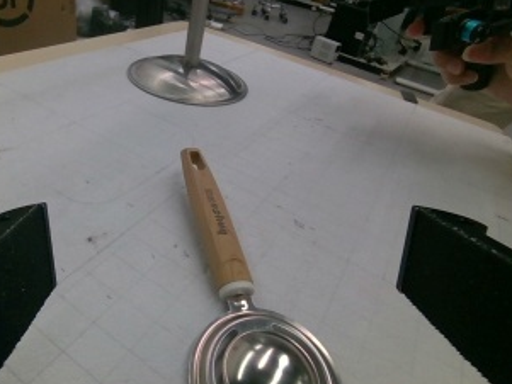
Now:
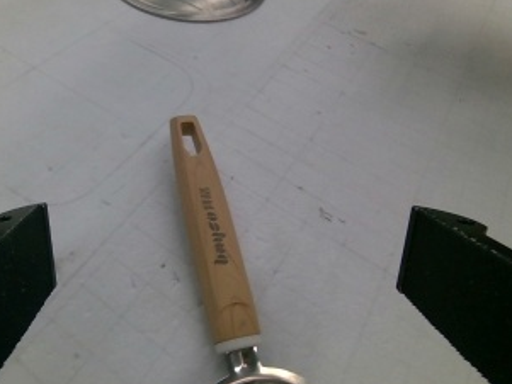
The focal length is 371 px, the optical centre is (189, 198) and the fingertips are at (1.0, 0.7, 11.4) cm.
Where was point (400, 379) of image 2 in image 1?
[365, 329]
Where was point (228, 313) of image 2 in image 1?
[228, 266]
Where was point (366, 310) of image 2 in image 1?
[334, 284]
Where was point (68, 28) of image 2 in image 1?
[100, 101]
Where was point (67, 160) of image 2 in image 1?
[100, 177]
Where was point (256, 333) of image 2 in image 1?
[250, 279]
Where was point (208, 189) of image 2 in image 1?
[211, 190]
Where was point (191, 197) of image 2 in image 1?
[198, 194]
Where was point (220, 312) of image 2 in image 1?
[222, 265]
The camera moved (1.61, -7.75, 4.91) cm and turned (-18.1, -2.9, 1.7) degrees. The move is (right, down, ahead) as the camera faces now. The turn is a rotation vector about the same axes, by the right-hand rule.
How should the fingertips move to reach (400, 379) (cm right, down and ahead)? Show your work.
Same point in image 1: (365, 329)
Lens distortion: small
Without the rotation = (365, 329) rotated by (18.1, 2.9, -1.7) degrees = (380, 203)
Parallax in y = 203 - 379 = -176 px
Pixels from centre = 203 - 198 = 5 px
Depth = (focal length · move down - pixels from centre · move ahead) / parallax = (371 · (-7.75) - 5 · 4.91) / (-176) = (-2875.25 - 24.55) / (-176) = -2899.8 / (-176) = 16.5 cm
Right of the camera ≈ 9.5 cm
Down from the camera ≈ 8.2 cm
From the fingertips = (right, down, depth) - fingertips = (9.5, 8.2, 16.5) - (1.0, 0.7, 11.4) = (8.5, 7.5, 5.1) cm
Between the fingers? no
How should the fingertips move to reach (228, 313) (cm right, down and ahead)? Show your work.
Same point in image 1: (228, 266)
Lens distortion: small
Without the rotation = (228, 266) rotated by (18.1, 2.9, -1.7) degrees = (247, 146)
Parallax in y = 146 - 313 = -167 px
Pixels from centre = 146 - 198 = -52 px
Depth = (focal length · move down - pixels from centre · move ahead) / parallax = (371 · (-7.75) - (-52) · 4.91) / (-167) = (-2875.25 - (-255.32)) / (-167) = -2619.93 / (-167) = 15.7 cm
Right of the camera = (x - centre x) · depth / focal length = (228 - 189) · 15.7 / 371 = 1.7 cm
Down from the camera = (y - centre y) · depth / focal length = (313 - 198) · 15.7 / 371 = 4.9 cm
From the fingertips = (right, down, depth) - fingertips = (1.7, 4.9, 15.7) - (1.0, 0.7, 11.4) = (0.7, 4.2, 4.3) cm
Between the fingers? no
